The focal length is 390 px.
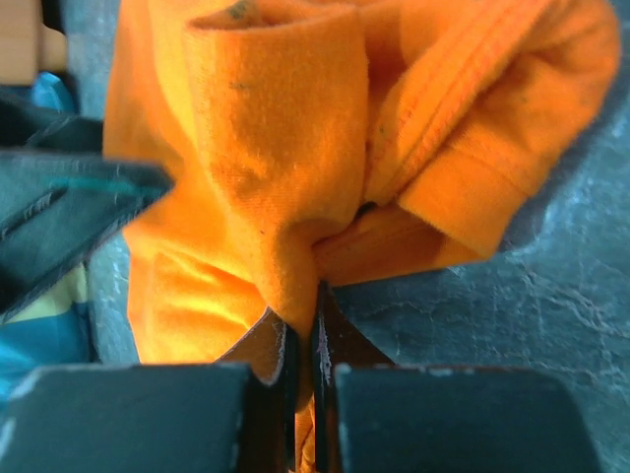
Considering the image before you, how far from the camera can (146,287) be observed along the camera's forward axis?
200 millimetres

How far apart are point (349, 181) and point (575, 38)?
5.5 cm

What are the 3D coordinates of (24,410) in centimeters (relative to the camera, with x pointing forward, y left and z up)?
(3.2, 2.4, -1.4)

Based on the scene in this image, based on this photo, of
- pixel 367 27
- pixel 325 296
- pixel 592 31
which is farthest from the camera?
pixel 325 296

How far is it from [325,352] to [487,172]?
5.4 cm

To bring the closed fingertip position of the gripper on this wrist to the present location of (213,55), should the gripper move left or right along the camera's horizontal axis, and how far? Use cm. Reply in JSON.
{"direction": "left", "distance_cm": 1.9}

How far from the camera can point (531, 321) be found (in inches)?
3.83

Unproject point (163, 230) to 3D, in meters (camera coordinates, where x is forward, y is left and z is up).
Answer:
(0.179, 0.070, 0.003)

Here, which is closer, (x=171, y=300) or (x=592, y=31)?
(x=592, y=31)

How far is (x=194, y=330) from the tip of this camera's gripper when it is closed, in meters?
0.064

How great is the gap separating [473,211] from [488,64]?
3.2 cm

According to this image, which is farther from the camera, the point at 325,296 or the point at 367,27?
the point at 325,296

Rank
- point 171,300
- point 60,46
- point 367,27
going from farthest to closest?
point 60,46 → point 171,300 → point 367,27

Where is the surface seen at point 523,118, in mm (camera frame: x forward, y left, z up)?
(84, -46, 26)

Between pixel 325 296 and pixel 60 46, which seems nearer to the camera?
pixel 325 296

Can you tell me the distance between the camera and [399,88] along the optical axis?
0.302 ft

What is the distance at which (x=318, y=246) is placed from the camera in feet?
0.391

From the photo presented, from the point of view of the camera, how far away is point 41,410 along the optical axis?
31 millimetres

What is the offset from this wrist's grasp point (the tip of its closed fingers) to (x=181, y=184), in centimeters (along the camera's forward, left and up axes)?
(2.3, 5.7, 4.4)

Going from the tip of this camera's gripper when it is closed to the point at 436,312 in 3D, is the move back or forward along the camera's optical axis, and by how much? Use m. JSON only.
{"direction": "back", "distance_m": 0.032}

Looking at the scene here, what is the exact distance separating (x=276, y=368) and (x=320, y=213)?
0.138 ft

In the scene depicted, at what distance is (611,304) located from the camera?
0.084 meters

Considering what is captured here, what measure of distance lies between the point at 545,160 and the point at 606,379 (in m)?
0.052

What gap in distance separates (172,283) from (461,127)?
14.9cm

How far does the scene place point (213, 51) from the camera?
3.20 inches

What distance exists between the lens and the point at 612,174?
80mm

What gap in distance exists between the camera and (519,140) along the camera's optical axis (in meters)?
0.084
